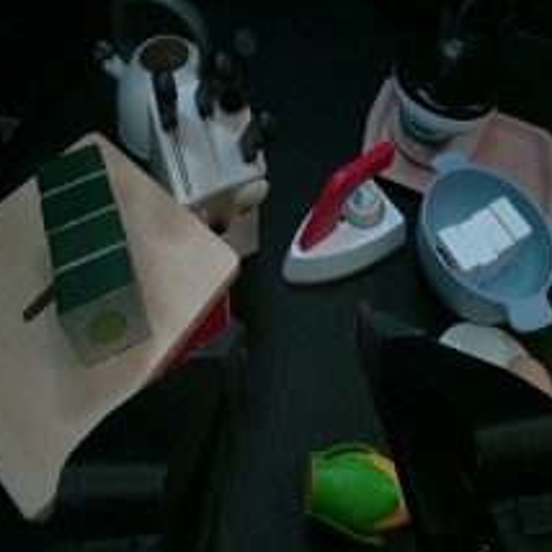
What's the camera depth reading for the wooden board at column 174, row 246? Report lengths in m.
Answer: 0.304 meters
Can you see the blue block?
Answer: no
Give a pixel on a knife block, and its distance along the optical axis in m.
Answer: column 215, row 148, 0.336 meters
